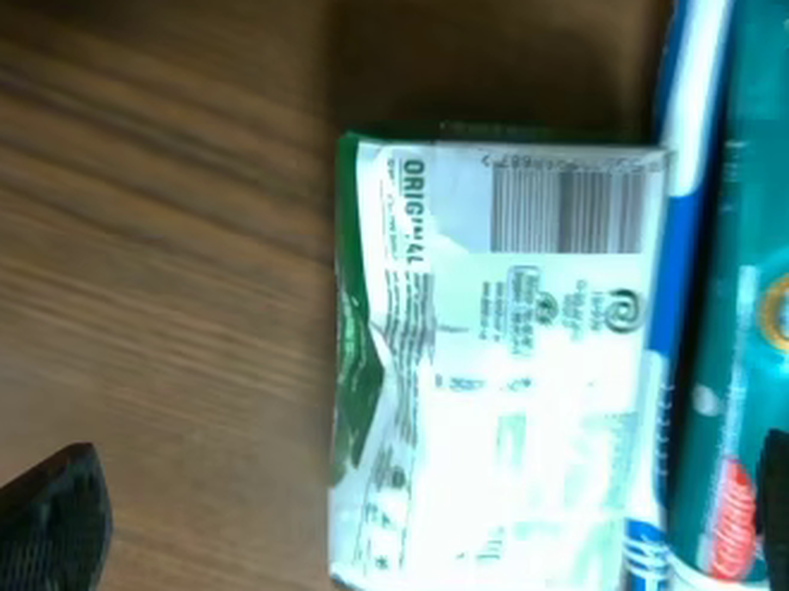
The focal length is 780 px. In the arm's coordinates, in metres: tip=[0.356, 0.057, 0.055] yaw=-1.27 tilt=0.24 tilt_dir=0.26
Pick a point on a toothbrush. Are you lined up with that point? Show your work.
Toothbrush: at (694, 46)
Going straight down, the gripper lands at: (402, 368)
Gap right in the picture ≈ 0.052 m
Gap up in the picture ≈ 0.054 m
Picture right, in the arm's axes = (cos(yaw), sin(yaw)) = (cos(-1.27), sin(-1.27)) = (0.296, -0.955)
Picture up, in the arm's axes = (-sin(yaw), cos(yaw)) = (0.955, 0.296)
Move = gap right × picture right + gap up × picture up = 0.052 × (0.296, -0.955) + 0.054 × (0.955, 0.296) = (0.067, -0.034) m
Goal = tip + move = (0.356, 0.057) + (0.067, -0.034) = (0.423, 0.023) m
Length of the move = √(0.067² + (-0.034)²) = 0.075 m
Lined up (within 0.02 m)? 0.075 ≥ 0.02, so no
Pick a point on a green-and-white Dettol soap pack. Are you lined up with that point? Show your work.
Green-and-white Dettol soap pack: at (498, 233)
Going straight down, the gripper lands at: (402, 368)
Gap right in the picture ≈ 0.016 m
Gap up in the picture ≈ 0.023 m
Picture right, in the arm's axes = (cos(yaw), sin(yaw)) = (cos(-1.27), sin(-1.27)) = (0.296, -0.955)
Picture up, in the arm's axes = (-sin(yaw), cos(yaw)) = (0.955, 0.296)
Move = gap right × picture right + gap up × picture up = 0.016 × (0.296, -0.955) + 0.023 × (0.955, 0.296) = (0.027, -0.008) m
Goal = tip + move = (0.356, 0.057) + (0.027, -0.008) = (0.383, 0.049) m
Length of the move = √(0.027² + (-0.008)²) = 0.028 m
Lined up (within 0.02 m)? 0.028 ≥ 0.02, so no
